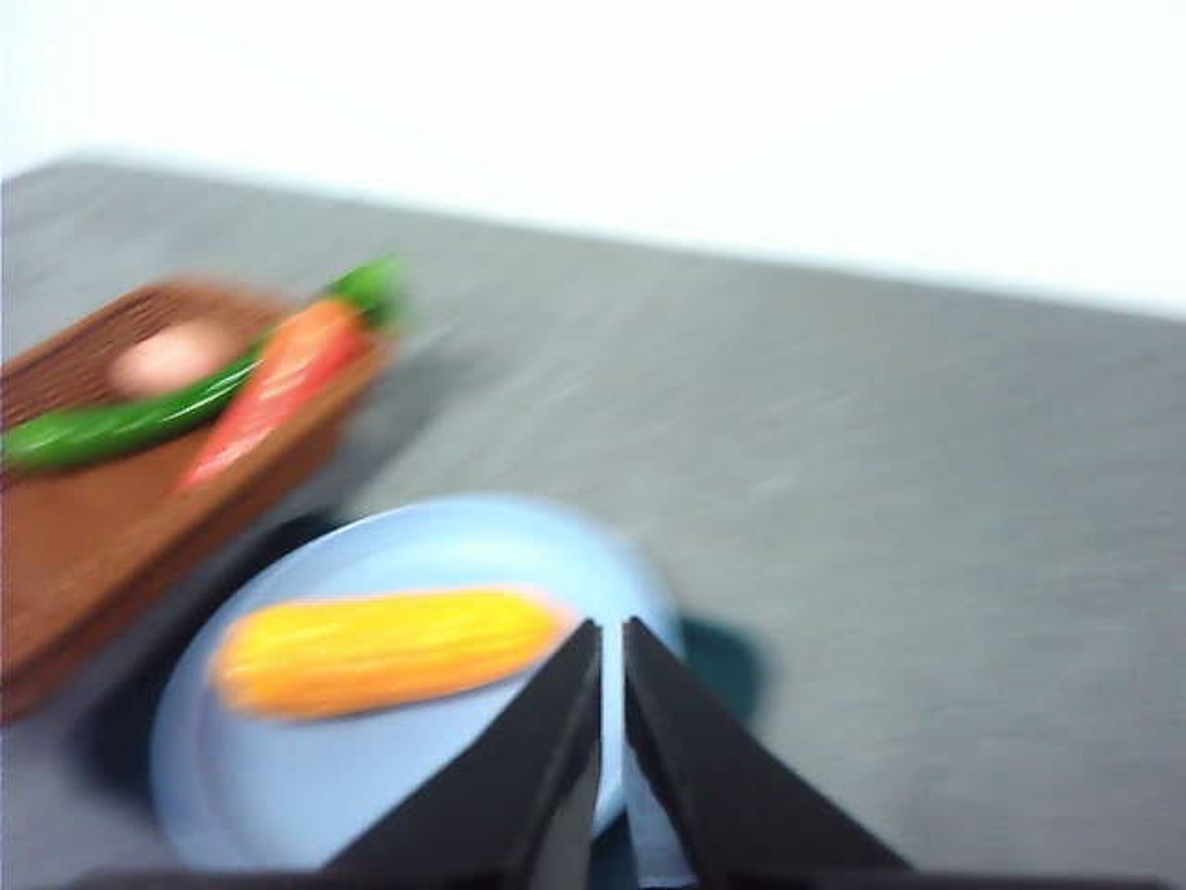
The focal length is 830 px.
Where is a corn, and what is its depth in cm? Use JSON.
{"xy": [315, 657], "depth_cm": 33.5}
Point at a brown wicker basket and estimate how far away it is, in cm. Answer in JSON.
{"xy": [125, 551], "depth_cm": 36.5}
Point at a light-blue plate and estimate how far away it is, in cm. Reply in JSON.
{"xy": [252, 792], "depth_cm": 32.7}
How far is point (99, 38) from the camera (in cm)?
83.1
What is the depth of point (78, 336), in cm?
52.4
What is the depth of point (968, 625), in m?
0.40
